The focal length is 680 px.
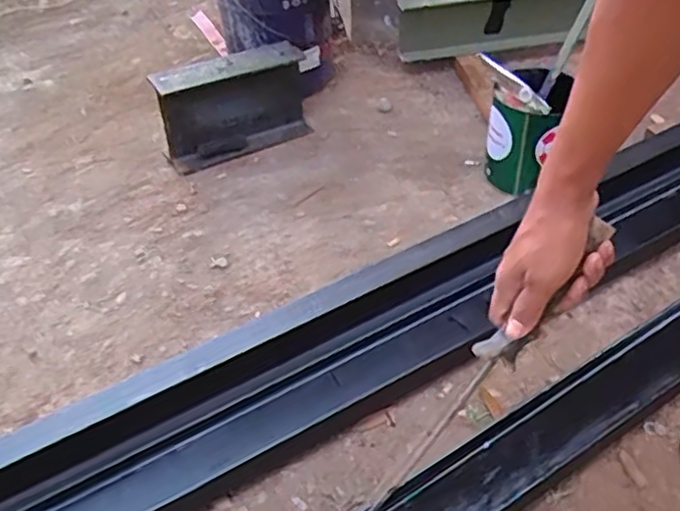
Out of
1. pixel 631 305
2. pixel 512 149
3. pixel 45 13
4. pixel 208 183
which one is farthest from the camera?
pixel 45 13

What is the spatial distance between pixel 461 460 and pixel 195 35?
1.621m

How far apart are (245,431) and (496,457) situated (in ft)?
1.142

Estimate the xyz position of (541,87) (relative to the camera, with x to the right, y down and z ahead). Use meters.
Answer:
(0.422, -0.351, 1.395)

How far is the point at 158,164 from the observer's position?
1562 millimetres

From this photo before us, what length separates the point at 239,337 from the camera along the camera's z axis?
3.263ft

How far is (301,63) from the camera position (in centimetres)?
159.3

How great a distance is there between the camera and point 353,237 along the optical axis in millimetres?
1334

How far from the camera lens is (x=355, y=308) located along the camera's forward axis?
1.071 m

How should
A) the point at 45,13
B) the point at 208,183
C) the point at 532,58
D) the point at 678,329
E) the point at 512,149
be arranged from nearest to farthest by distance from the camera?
the point at 678,329
the point at 512,149
the point at 208,183
the point at 532,58
the point at 45,13

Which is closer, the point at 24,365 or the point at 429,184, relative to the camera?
the point at 24,365

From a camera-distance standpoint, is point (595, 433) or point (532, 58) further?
point (532, 58)

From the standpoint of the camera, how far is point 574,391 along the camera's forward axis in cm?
95.5

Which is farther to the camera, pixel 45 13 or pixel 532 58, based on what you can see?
pixel 45 13

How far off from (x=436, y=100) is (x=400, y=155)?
24.3cm

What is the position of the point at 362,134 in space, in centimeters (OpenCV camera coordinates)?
(5.4, -29.3, 163.7)

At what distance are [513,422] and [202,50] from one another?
150.3 centimetres

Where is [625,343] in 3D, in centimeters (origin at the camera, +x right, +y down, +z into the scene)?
(42.5, 13.1, 100.0)

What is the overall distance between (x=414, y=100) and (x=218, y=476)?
111.3cm

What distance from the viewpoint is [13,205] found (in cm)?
150.0

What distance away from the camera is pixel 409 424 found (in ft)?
3.328

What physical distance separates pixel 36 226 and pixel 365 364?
83.0 centimetres

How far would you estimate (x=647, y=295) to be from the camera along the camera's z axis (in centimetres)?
117.9
